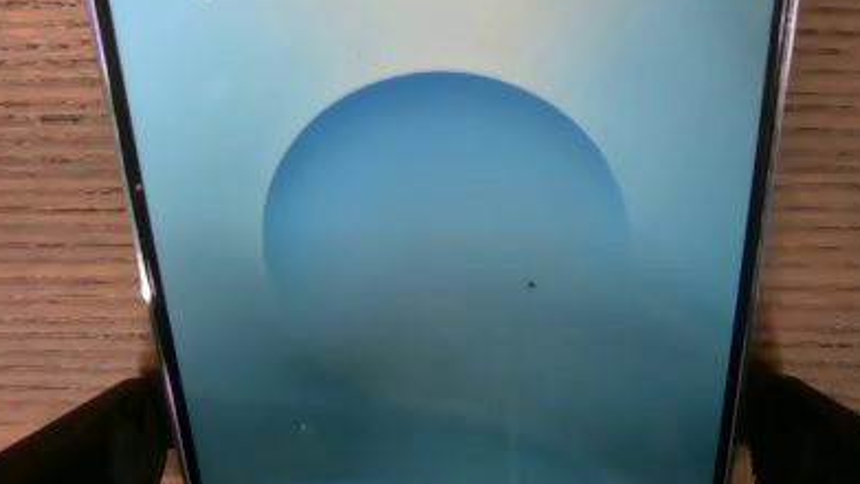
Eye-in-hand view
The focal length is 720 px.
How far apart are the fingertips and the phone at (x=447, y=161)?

About 3.9 cm from the phone at (x=447, y=161).

